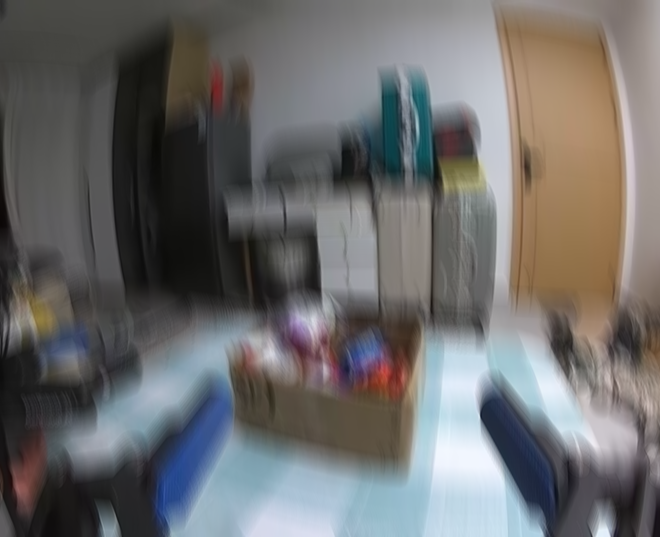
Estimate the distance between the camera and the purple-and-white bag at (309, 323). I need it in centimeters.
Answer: 35
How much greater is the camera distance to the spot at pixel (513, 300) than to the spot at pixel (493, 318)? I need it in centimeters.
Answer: 28
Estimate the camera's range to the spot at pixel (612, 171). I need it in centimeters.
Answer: 158
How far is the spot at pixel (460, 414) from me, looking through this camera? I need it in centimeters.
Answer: 34
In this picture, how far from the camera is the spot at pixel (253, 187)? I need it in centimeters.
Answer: 238
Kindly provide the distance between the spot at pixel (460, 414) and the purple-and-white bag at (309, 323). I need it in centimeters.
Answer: 21
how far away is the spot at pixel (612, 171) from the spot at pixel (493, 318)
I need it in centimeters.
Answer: 151
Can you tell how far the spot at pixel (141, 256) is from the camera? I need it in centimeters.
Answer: 239
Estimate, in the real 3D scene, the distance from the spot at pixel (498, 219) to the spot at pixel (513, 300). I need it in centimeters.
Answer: 59
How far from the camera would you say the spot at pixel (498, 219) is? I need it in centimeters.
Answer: 194
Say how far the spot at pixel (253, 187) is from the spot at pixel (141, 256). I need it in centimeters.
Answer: 112
